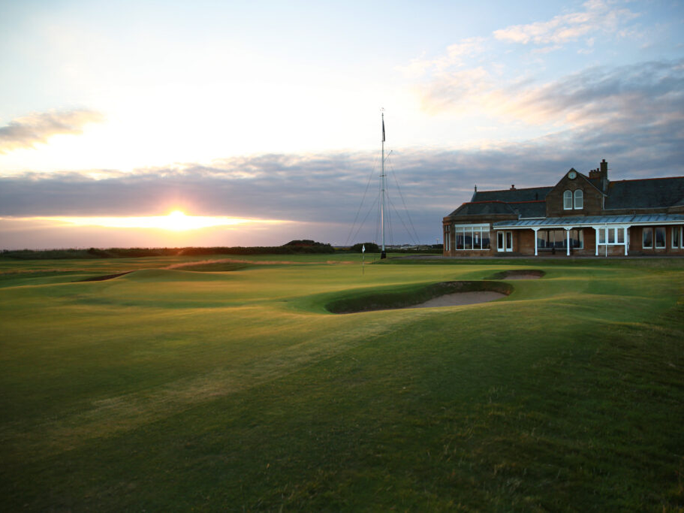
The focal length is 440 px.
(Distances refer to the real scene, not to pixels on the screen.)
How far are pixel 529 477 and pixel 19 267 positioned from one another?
4509 cm

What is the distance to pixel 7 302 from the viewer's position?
54.7 ft

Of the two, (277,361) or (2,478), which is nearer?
(2,478)

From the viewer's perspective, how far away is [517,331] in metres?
9.52

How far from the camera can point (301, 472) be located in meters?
4.72

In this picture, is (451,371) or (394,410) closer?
(394,410)

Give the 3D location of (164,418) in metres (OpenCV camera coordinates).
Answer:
(-2.32, 2.12, 5.81)

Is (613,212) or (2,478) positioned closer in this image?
(2,478)

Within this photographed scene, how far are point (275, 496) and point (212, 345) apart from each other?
18.3 feet

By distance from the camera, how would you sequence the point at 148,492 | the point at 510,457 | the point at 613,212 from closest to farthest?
the point at 148,492, the point at 510,457, the point at 613,212

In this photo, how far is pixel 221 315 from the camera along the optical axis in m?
13.2

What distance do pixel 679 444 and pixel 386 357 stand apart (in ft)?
14.6

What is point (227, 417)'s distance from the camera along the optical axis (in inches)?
228

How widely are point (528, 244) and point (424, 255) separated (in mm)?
12666

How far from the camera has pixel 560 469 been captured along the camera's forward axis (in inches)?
199

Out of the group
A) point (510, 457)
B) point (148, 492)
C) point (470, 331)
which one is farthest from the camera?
point (470, 331)

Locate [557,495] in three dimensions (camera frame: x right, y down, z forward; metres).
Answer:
(2.31, 2.56, 4.65)

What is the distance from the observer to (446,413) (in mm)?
5932

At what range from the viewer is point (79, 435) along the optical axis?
5395 mm

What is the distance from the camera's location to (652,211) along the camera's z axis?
4468 centimetres

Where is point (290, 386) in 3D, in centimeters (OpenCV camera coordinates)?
(-79, 201, 682)

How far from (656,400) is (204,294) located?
665 inches

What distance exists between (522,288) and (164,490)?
718 inches
